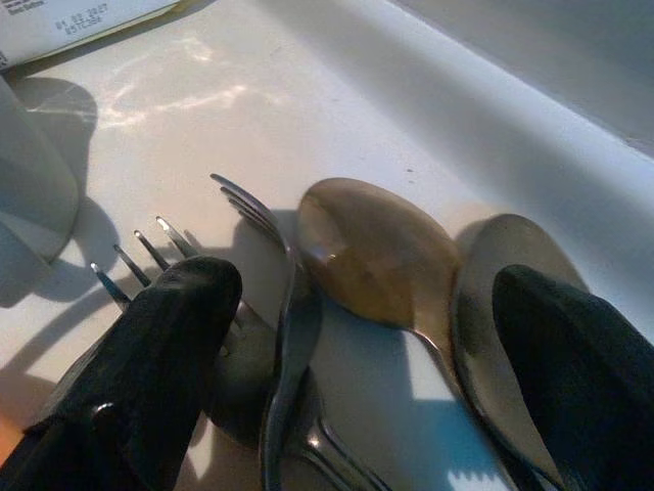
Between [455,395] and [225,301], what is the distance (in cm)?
6.2

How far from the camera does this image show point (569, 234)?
11.4 cm

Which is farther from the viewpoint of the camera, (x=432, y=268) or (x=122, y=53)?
(x=122, y=53)

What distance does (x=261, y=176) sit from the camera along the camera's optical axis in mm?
149

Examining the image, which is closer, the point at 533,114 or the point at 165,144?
the point at 533,114

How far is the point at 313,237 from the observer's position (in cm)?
12.8

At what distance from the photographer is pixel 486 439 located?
9.8 cm

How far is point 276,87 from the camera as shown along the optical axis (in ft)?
0.58

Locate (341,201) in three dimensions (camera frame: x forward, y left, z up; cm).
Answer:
(13.5, -0.3, 1.5)

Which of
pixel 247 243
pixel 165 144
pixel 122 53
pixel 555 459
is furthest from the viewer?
pixel 122 53

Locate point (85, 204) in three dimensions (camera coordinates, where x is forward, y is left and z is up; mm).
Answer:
(146, 88, 15)

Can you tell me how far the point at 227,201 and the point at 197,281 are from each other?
0.217 ft

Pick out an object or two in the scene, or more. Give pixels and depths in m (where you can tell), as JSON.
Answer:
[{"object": "fork", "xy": [298, 319]}, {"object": "bronze-tinted spoon", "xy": [377, 256], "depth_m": 0.121}]

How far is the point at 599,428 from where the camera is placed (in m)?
0.06

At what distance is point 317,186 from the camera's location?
0.14 metres

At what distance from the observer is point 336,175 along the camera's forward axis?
146 mm

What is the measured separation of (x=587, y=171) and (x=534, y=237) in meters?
0.02

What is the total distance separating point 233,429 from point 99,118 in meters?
0.14
